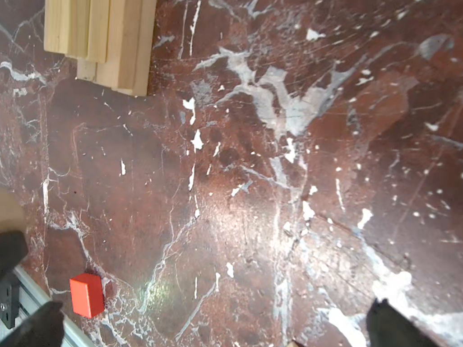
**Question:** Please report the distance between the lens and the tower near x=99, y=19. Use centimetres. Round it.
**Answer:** 20 centimetres

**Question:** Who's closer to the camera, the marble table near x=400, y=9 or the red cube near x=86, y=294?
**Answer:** The marble table

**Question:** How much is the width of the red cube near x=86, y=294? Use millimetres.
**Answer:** 33 millimetres

